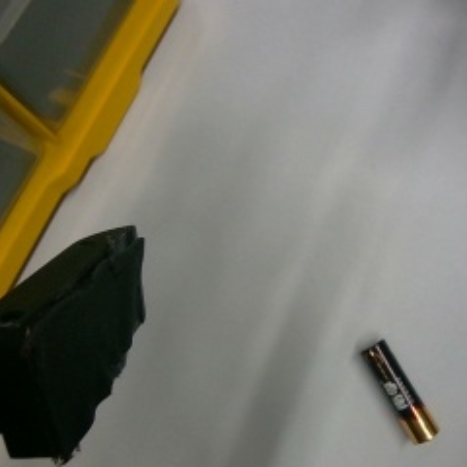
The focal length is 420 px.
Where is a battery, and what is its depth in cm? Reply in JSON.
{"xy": [401, 390], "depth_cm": 19.8}
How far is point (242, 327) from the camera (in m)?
0.221
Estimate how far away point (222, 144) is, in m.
0.251
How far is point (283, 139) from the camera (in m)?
0.251
